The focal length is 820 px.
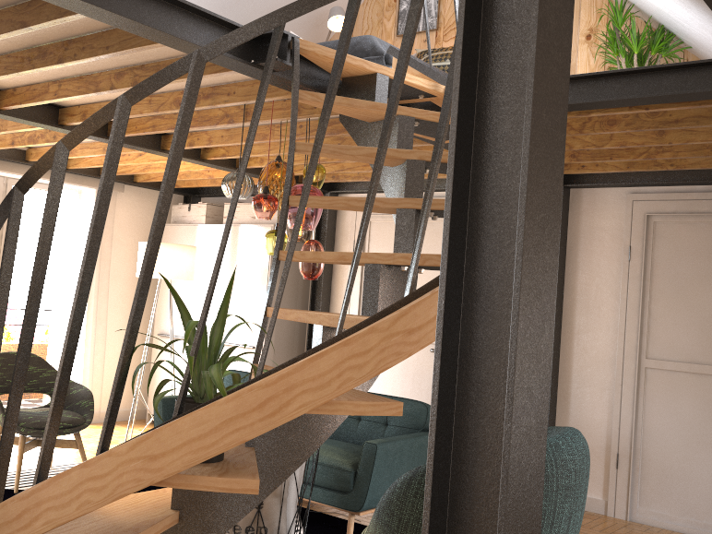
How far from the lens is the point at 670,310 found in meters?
5.77

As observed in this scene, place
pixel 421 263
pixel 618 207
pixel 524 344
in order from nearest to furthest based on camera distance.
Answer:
1. pixel 524 344
2. pixel 421 263
3. pixel 618 207

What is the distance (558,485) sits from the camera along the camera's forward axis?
9.66ft

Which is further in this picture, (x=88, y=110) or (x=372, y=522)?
(x=88, y=110)

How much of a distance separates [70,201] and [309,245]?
3743mm

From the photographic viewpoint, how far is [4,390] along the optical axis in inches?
220

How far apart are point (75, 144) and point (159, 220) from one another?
39cm

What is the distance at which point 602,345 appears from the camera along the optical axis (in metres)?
6.04

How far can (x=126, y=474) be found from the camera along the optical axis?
2204 mm

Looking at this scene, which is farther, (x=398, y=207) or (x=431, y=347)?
(x=431, y=347)

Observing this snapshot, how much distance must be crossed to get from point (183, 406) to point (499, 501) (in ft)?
4.22

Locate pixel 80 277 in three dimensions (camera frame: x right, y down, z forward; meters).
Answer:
(-0.80, 0.03, 2.35)

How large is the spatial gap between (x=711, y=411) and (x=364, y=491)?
2.49 m

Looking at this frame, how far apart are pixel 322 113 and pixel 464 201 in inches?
43.9

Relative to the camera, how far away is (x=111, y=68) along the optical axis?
4.21 m

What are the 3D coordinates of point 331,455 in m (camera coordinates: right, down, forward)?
(-0.15, 1.14, 4.94)

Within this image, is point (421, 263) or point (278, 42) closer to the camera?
point (278, 42)

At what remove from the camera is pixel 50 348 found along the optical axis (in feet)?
24.1

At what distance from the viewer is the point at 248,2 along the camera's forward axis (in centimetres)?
686

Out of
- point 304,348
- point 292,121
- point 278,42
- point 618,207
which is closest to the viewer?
point 278,42

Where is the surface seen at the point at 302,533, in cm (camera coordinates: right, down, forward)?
(-32, 156, 480)

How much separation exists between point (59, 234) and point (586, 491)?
5.71m

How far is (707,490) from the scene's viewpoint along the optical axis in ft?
18.2
